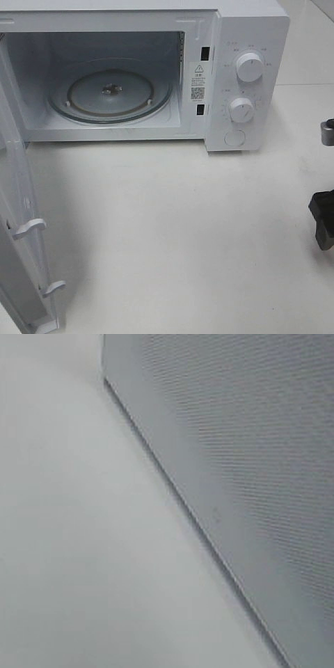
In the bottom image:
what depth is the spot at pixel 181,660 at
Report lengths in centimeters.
41.4 cm.

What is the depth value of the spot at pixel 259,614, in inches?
17.1 in.

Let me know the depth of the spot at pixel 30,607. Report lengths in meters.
0.420 m.

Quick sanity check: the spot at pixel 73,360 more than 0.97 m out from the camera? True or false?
False.

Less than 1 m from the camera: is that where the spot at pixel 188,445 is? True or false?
True.

